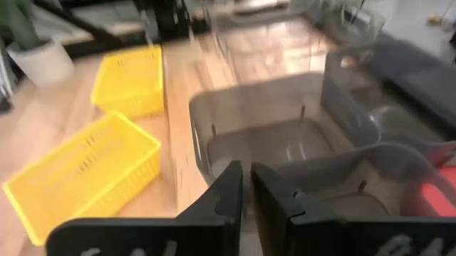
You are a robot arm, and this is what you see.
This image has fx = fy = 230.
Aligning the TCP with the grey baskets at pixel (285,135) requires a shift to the right.
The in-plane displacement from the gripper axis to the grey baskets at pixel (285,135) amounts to 7.5 cm to the right and 7.3 cm down.
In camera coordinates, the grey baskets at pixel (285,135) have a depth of 34.1 cm.
